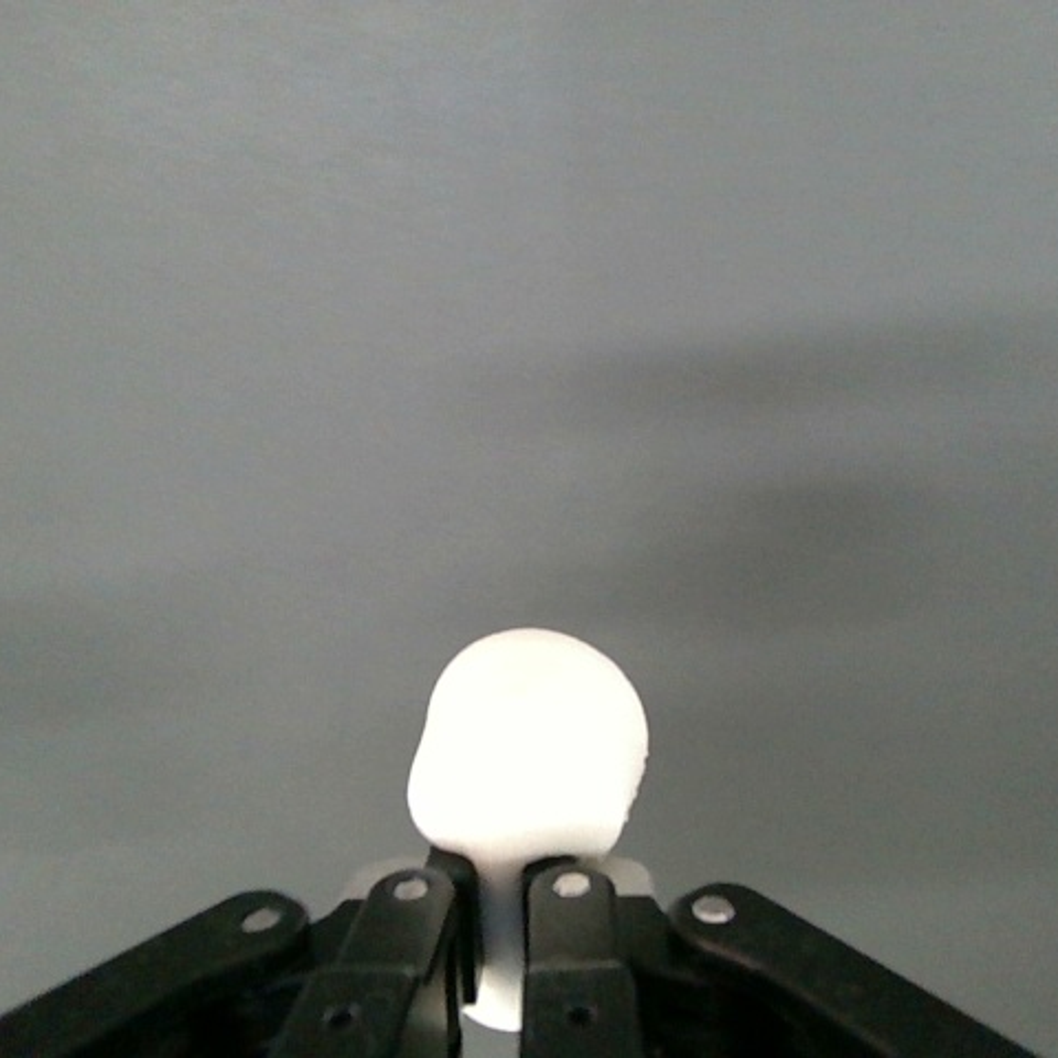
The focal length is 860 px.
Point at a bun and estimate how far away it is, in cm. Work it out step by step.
Pixel: (530, 741)
Opposite edges: (410, 771), (581, 857)
Apparent span = √((581 − 410)² + (857 − 771)²) = 191 px
True span ≈ 3.0 cm
Depth = focal length × true span ÷ apparent span = 860 × 3.0 ÷ 191 = 13.5 cm
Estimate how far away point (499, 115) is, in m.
0.322
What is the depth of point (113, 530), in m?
0.377
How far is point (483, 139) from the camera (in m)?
0.324
